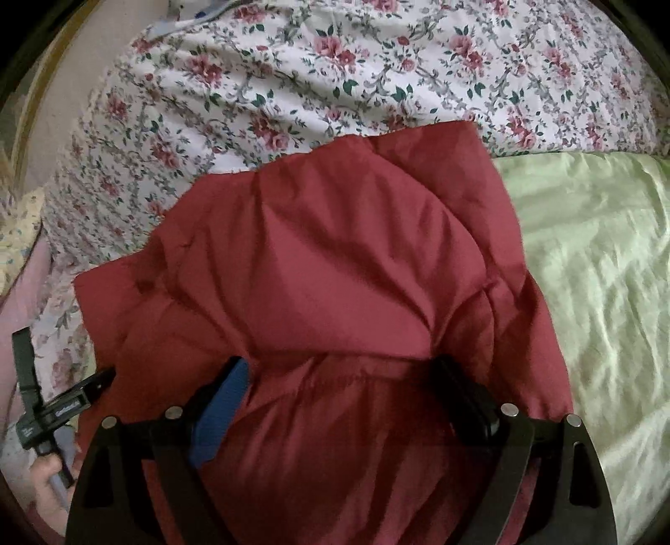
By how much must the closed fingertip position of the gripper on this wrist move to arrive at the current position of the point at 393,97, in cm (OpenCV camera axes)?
(5.3, -22.7, 7.5)

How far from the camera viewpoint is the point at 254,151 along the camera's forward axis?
256 millimetres

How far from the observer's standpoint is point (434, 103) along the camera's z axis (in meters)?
0.205

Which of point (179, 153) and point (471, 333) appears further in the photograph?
point (179, 153)

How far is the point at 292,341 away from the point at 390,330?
0.137 ft

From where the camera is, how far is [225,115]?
21.7cm

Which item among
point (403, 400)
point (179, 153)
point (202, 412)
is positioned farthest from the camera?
point (179, 153)

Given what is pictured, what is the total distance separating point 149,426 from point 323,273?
0.297 feet

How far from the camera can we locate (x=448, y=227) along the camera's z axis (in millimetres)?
102

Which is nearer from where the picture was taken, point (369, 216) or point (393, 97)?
point (369, 216)

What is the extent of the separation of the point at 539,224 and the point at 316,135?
240 mm

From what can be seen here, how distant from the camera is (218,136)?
0.777 ft

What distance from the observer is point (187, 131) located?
226 millimetres

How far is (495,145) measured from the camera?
22.3 centimetres

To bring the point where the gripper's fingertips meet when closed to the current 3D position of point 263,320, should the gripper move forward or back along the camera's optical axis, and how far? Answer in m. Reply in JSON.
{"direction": "back", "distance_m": 0.020}

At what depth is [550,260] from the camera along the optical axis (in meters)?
0.157

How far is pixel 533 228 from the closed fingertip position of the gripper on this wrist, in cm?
19.9

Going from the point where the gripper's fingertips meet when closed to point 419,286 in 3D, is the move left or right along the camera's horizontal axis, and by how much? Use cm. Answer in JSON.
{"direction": "right", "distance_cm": 3.2}

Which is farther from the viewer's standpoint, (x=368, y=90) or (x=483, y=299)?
(x=368, y=90)

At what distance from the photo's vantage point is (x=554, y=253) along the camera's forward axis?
15.8 cm

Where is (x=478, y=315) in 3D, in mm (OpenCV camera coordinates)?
(61, 12, 102)

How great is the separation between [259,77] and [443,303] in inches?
10.63

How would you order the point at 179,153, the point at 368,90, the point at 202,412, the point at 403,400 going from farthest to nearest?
the point at 179,153 → the point at 368,90 → the point at 403,400 → the point at 202,412

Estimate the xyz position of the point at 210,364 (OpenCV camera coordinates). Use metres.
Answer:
(-0.061, 0.036, 0.107)

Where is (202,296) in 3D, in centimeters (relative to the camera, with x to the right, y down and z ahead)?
(-6.8, 0.4, 11.5)

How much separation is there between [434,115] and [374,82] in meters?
0.070
